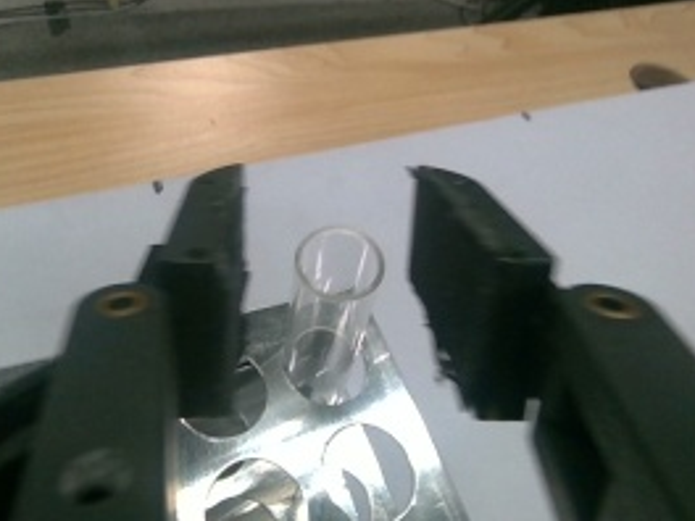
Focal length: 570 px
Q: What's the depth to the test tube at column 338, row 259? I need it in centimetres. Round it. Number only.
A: 10
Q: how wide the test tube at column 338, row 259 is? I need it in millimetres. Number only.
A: 14
